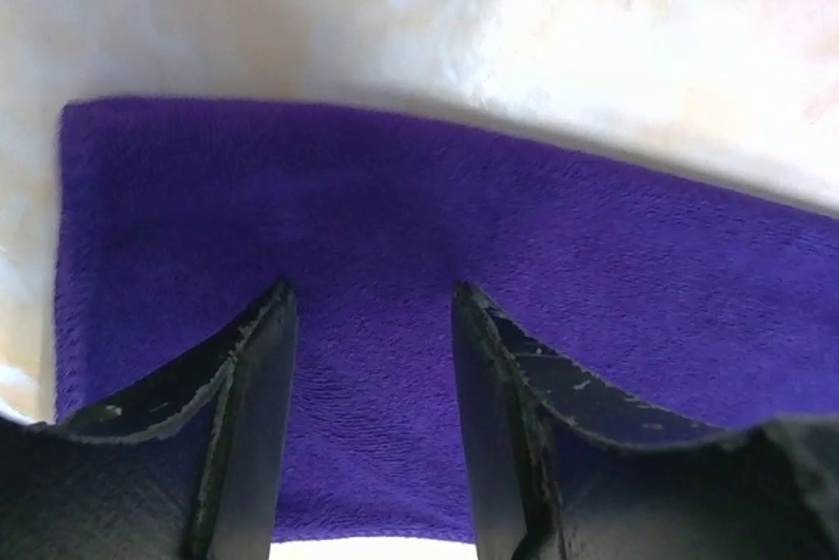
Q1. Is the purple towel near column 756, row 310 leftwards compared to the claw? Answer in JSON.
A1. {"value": false}

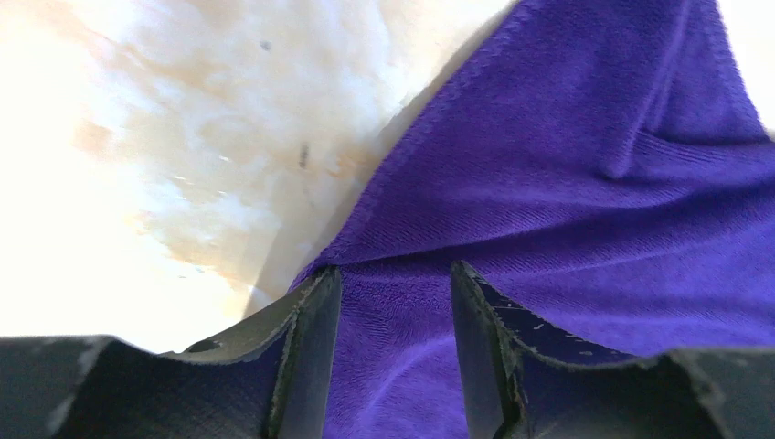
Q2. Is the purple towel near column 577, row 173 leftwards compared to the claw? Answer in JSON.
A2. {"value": false}

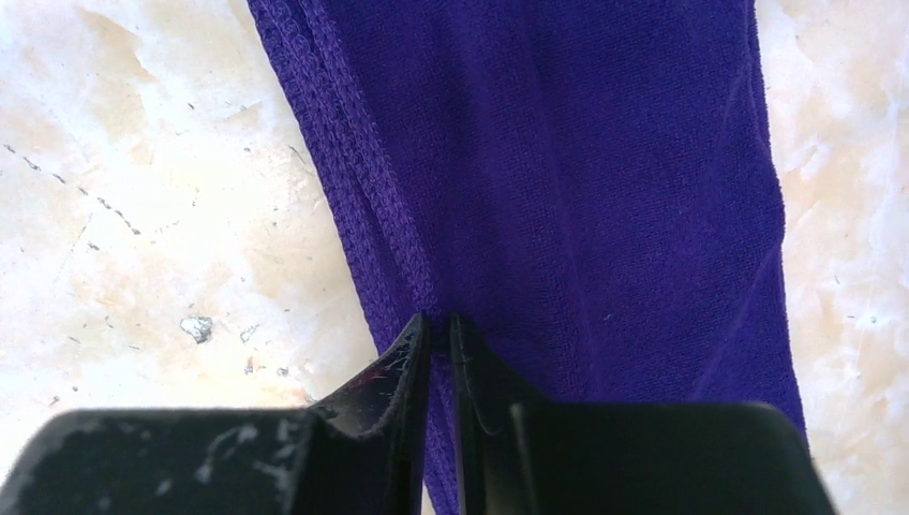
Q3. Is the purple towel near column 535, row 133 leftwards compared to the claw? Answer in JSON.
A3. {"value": false}

